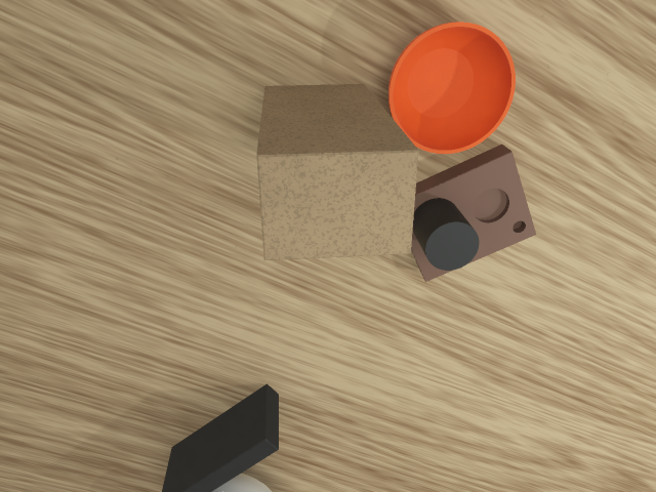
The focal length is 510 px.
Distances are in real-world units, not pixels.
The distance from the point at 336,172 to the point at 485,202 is 212mm.
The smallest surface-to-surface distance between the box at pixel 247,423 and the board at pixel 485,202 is 177mm.
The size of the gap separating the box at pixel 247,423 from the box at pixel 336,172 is 219mm.
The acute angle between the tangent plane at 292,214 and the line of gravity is 90 degrees.
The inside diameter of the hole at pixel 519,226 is 10mm.
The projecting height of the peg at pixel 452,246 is 43mm.
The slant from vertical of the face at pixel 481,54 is 42 degrees.
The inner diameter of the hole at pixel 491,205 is 29mm.
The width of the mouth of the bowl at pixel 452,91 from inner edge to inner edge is 79mm.
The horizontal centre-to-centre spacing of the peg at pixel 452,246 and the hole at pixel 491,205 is 44mm.
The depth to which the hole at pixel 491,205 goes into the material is 5mm.
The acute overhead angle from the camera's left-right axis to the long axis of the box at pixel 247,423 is 37 degrees.
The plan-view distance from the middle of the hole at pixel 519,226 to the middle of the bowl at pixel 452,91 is 129mm.
